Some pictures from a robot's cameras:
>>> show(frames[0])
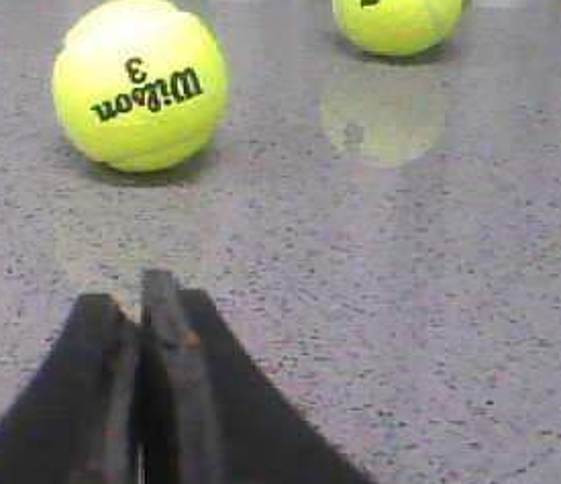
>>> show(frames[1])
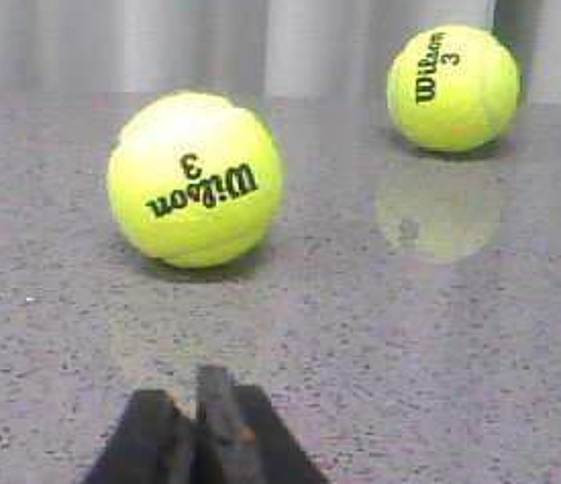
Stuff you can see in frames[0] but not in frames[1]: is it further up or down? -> down
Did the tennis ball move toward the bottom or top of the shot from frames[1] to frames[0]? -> top
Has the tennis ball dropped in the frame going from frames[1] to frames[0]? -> no
